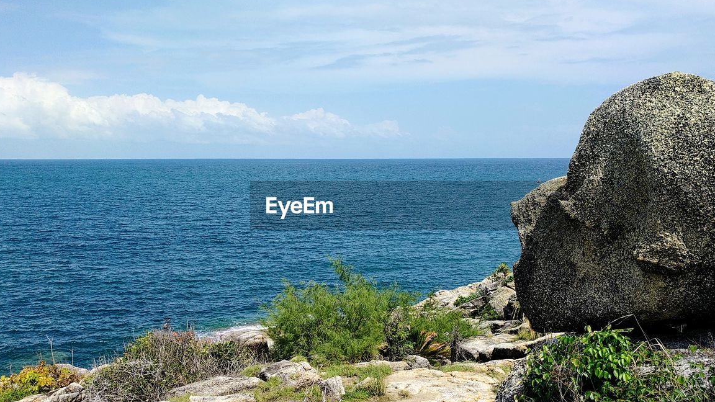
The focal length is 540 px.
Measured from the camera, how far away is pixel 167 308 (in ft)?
108

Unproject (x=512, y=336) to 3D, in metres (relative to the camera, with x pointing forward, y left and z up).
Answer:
(16.94, -4.88, -4.27)

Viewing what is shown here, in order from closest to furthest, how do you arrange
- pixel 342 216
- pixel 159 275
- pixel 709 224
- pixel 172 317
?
pixel 709 224 < pixel 172 317 < pixel 159 275 < pixel 342 216

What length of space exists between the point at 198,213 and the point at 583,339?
2980 inches

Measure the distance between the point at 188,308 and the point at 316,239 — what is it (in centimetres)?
2347

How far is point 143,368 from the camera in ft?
39.5

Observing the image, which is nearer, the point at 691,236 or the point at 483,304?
the point at 691,236

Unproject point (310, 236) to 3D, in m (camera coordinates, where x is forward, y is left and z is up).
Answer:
(57.63, 5.03, -3.80)

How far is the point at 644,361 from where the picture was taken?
18.9 ft

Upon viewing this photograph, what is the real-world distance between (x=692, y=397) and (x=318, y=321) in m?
11.6

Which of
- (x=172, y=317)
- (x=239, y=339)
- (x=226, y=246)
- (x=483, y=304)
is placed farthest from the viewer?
(x=226, y=246)

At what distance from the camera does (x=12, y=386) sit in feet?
50.2

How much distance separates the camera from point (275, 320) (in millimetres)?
16232

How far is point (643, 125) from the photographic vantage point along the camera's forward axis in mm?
6407

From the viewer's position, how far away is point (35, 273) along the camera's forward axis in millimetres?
40738

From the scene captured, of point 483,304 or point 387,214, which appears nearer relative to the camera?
point 483,304

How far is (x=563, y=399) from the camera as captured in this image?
564cm

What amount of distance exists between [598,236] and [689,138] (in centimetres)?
156

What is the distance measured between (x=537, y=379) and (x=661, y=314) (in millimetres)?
1928

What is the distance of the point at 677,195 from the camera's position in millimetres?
6106

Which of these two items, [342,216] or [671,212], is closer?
[671,212]

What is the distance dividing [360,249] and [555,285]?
4218cm

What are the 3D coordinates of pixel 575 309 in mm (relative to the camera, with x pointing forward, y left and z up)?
(7145, -2904, -1443)
